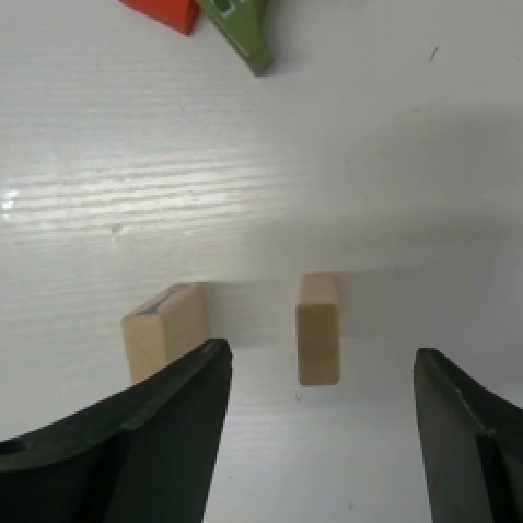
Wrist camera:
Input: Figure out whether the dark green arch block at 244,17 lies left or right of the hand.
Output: left
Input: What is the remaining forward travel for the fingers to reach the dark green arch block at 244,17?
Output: 0.113 meters
